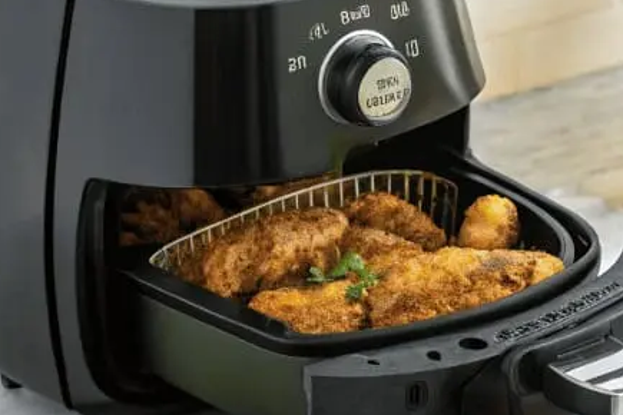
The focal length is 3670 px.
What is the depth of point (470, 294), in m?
1.961
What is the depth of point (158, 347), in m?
2.005
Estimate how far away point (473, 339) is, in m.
1.905
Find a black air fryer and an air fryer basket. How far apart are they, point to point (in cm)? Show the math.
Black air fryer: at (252, 99), depth ~ 192.2 cm
Air fryer basket: at (277, 352), depth ~ 191.0 cm
Gap across the image ~ 13.3 cm
Depth gap = 192.2 - 191.0 = 1.2 cm
Straight-line distance = sqrt(gap across the image**2 + depth gap**2) = sqrt(13.3**2 + 1.2**2) = 13.4 cm
